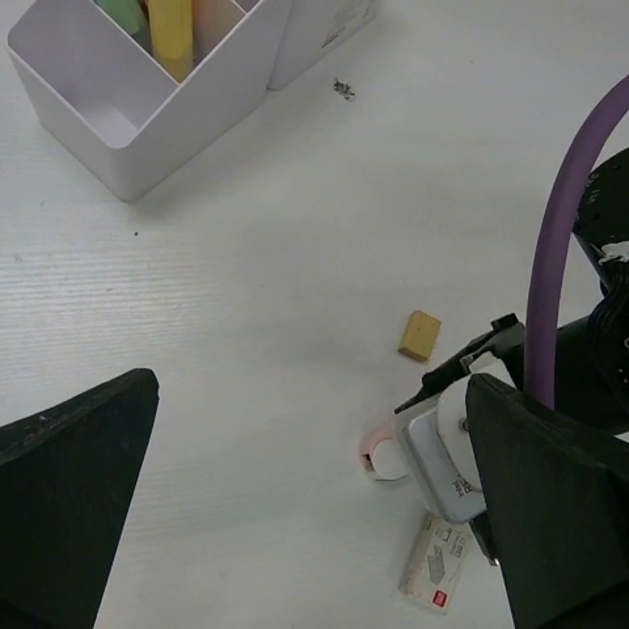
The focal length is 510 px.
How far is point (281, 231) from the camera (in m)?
0.379
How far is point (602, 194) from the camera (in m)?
0.185
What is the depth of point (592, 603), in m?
0.079
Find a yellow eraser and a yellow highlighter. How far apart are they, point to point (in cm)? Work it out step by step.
Yellow eraser: at (418, 340), depth ≈ 37.5 cm
Yellow highlighter: at (163, 29), depth ≈ 28.8 cm
Offset in the image plane ≈ 24.0 cm
Depth offset = 37.5 - 28.8 = 8.7 cm
Straight-line distance = sqrt(offset in the image plane^2 + depth offset^2) = sqrt(24.0^2 + 8.7^2) = 25.5 cm
